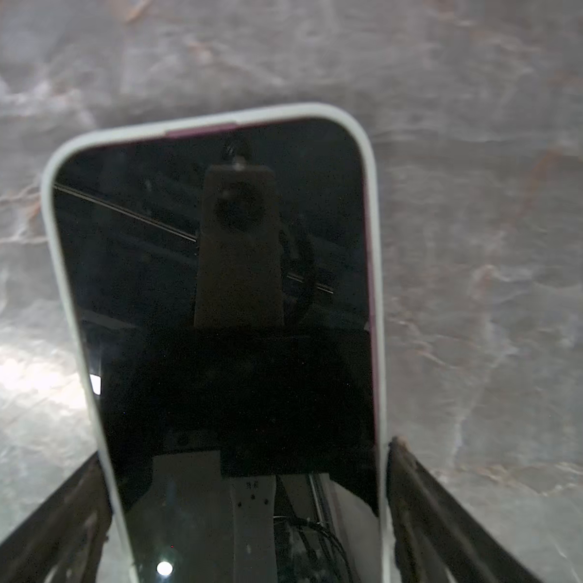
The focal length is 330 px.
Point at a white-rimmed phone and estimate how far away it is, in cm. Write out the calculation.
Pixel: (280, 286)
Opposite edges: (77, 356), (383, 340)
Apparent size = sqrt((383 - 77)**2 + (356 - 340)**2) = 306 px
Physical size ~ 8.3 cm
Depth = focal length * physical size / apparent size = 330 * 8.3 / 306 = 9.0 cm
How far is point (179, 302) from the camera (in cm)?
8.5
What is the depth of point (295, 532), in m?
0.091
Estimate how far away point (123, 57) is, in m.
0.078
